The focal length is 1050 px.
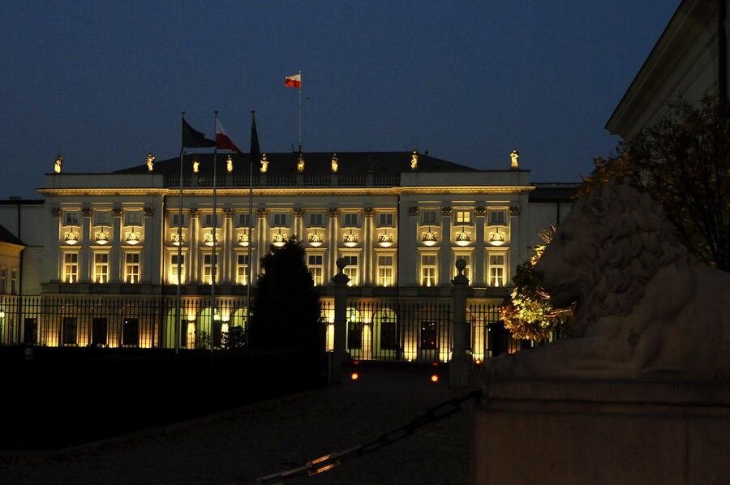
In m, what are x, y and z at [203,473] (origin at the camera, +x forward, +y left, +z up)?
(11.62, 1.79, -2.55)

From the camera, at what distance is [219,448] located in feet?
46.4

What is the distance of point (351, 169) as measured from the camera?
237ft

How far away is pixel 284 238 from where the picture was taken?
223ft

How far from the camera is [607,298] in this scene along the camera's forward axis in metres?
5.30

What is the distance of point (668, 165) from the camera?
16656 mm

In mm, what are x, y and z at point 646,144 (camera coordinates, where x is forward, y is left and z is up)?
(17984, -4819, 1671)

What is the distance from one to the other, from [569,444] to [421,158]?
221ft

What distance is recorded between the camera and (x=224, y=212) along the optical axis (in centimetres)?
6869

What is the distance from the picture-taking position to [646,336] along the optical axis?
5.19m

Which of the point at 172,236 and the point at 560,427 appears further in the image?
the point at 172,236

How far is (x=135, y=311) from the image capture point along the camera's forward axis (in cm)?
6294

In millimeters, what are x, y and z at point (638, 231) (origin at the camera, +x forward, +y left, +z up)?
(5344, -1391, 56)

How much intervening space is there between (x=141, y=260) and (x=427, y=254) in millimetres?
18745

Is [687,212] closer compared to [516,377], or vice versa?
[516,377]

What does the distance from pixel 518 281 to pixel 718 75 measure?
708cm

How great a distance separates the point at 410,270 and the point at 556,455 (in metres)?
62.0

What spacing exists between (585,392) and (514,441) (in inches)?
16.3

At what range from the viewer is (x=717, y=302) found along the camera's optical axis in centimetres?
524

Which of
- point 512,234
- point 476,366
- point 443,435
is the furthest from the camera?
point 512,234

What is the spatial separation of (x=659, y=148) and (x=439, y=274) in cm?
4960

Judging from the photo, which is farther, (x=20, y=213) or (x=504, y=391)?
(x=20, y=213)

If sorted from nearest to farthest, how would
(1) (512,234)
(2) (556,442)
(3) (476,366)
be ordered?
(2) (556,442) < (3) (476,366) < (1) (512,234)
